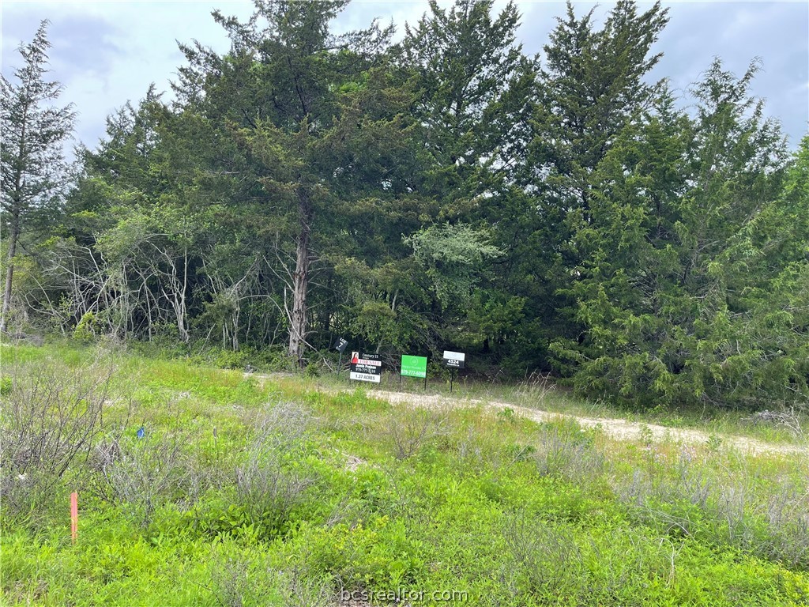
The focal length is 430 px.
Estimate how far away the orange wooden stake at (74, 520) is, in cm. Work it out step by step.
Endpoints: (74, 491), (74, 541)
True size ≈ 37.8 cm
Size in pixels = 541 − 491 = 50 px
Distance from the camera = focal length × true size / size in pixels = 430 × 37.8 / 50 = 325.1 cm
